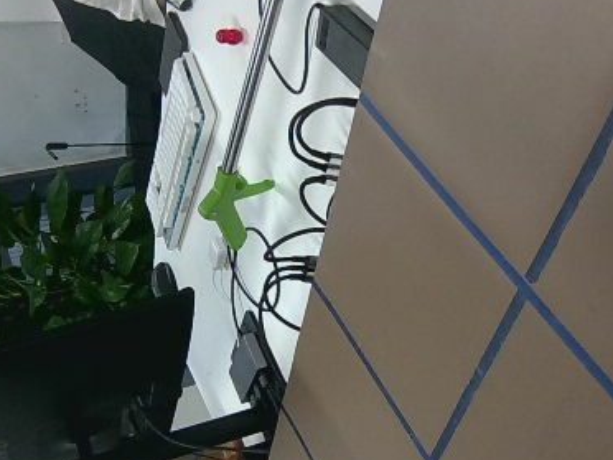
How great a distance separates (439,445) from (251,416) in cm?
55.7

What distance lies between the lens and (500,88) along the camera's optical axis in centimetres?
51.6

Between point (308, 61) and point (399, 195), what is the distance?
0.976ft

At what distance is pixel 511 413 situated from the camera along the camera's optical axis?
575 millimetres

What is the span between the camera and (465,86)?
0.55m

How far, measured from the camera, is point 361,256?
732mm

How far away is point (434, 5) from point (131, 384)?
2.433 feet

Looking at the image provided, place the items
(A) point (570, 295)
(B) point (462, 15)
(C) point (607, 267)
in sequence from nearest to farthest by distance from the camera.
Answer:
(C) point (607, 267) < (A) point (570, 295) < (B) point (462, 15)

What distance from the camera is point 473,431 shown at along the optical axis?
0.62 metres

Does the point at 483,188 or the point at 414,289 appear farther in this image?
the point at 414,289

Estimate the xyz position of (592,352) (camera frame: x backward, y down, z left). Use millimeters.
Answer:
(-489, 79, -185)

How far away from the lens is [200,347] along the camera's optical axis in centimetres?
152.3

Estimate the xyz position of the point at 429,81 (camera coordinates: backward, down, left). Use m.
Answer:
(-0.583, -0.113, -0.093)

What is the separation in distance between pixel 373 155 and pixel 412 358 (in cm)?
18.6

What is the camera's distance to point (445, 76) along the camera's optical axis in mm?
566

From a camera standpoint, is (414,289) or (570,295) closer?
(570,295)

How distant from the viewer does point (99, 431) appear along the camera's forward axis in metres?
1.14

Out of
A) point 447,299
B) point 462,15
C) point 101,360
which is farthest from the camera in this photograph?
point 101,360

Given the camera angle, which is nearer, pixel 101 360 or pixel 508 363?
pixel 508 363

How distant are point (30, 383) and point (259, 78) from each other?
486 mm

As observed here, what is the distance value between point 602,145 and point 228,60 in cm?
74.2

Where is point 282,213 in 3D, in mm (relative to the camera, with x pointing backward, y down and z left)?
(-1040, -22, 32)

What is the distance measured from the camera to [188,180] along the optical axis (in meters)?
1.32
